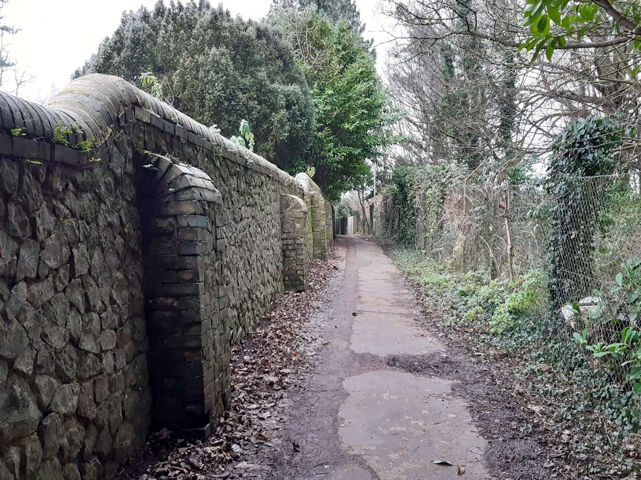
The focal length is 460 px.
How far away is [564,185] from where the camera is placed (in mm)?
5203

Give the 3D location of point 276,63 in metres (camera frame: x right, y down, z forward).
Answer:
(-1.49, -6.16, 16.30)

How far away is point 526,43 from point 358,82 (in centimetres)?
1892

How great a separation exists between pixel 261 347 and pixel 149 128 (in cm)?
320

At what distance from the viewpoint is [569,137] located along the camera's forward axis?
5.14 meters

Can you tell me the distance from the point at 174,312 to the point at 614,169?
15.8 ft

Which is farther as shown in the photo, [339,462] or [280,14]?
[280,14]

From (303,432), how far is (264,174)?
5078 millimetres

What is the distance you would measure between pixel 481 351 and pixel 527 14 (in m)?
4.61

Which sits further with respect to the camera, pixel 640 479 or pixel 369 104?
pixel 369 104

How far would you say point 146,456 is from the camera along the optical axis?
3407 millimetres

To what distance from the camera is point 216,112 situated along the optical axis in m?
14.7

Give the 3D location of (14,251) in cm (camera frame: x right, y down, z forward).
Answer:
(-147, 6, 233)

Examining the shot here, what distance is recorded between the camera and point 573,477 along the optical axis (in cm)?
302

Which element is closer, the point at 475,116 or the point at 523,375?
the point at 523,375

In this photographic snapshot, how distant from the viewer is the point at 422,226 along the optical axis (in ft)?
49.4

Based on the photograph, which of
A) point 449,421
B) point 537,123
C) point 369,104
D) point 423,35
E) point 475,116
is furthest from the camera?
point 369,104

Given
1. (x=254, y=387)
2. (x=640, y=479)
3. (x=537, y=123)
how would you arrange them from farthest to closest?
(x=537, y=123) > (x=254, y=387) > (x=640, y=479)

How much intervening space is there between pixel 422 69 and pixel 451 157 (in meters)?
4.10

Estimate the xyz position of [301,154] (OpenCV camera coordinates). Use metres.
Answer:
(-0.74, -3.49, 18.80)

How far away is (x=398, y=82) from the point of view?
59.7 feet

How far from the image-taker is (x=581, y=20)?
94.3 inches

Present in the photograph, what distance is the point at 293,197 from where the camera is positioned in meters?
9.85
